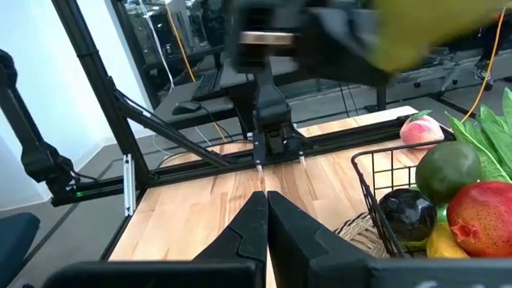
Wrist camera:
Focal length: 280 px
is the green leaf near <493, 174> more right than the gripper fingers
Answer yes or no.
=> yes
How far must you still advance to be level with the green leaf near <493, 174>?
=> That'd be 20.3 centimetres.
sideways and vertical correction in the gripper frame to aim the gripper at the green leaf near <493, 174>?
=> You'd move 28.6 centimetres to the right and 8.2 centimetres down.
